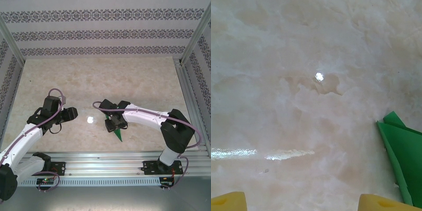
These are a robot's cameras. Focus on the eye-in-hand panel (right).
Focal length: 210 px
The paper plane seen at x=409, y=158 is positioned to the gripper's right.
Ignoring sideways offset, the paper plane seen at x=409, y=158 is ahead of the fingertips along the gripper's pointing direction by 0.155 m.
